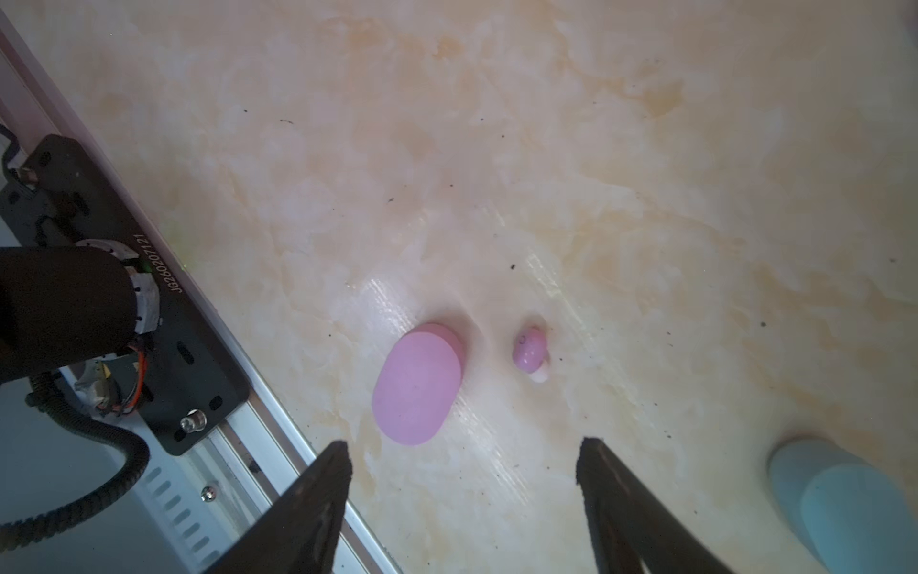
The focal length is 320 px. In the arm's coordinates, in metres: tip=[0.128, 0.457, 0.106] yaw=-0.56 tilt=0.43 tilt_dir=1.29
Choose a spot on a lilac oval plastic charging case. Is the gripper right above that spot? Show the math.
Lilac oval plastic charging case: at (417, 385)
Where the gripper would land: (483, 363)
Gap right in the picture ≈ -0.032 m
Gap up in the picture ≈ -0.005 m
Picture right, in the arm's axes = (cos(yaw), sin(yaw)) = (cos(-0.56), sin(-0.56)) = (0.847, -0.531)
Picture up, in the arm's axes = (-sin(yaw), cos(yaw)) = (0.531, 0.847)
Move = gap right * picture right + gap up * picture up = -0.032 * (0.847, -0.531) + (-0.005) * (0.531, 0.847) = (-0.030, 0.013) m
New position = tip + move = (0.128, 0.457) + (-0.030, 0.013) = (0.098, 0.470) m
Length of the move = sqrt((-0.030)^2 + 0.013^2) = 0.033 m
Lined up (within 0.02 m)? 0.033 >= 0.02, so no
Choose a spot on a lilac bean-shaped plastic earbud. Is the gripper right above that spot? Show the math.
Lilac bean-shaped plastic earbud: at (530, 354)
Where the gripper would land: (483, 363)
Gap right in the picture ≈ 0.025 m
Gap up in the picture ≈ 0.010 m
Picture right, in the arm's axes = (cos(yaw), sin(yaw)) = (cos(-0.56), sin(-0.56)) = (0.847, -0.531)
Picture up, in the arm's axes = (-sin(yaw), cos(yaw)) = (0.531, 0.847)
Move = gap right * picture right + gap up * picture up = 0.025 * (0.847, -0.531) + 0.010 * (0.531, 0.847) = (0.026, -0.005) m
New position = tip + move = (0.128, 0.457) + (0.026, -0.005) = (0.154, 0.452) m
Length of the move = sqrt(0.026^2 + (-0.005)^2) = 0.026 m
Lined up (within 0.02 m)? 0.026 >= 0.02, so no
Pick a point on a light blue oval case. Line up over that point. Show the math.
Light blue oval case: at (839, 501)
Where the gripper would land: (483, 363)
Gap right in the picture ≈ 0.161 m
Gap up in the picture ≈ -0.046 m
Picture right, in the arm's axes = (cos(yaw), sin(yaw)) = (cos(-0.56), sin(-0.56)) = (0.847, -0.531)
Picture up, in the arm's axes = (-sin(yaw), cos(yaw)) = (0.531, 0.847)
Move = gap right * picture right + gap up * picture up = 0.161 * (0.847, -0.531) + (-0.046) * (0.531, 0.847) = (0.112, -0.124) m
New position = tip + move = (0.128, 0.457) + (0.112, -0.124) = (0.240, 0.333) m
Length of the move = sqrt(0.112^2 + (-0.124)^2) = 0.167 m
Already lined up (within 0.02 m)? 0.167 >= 0.02, so no
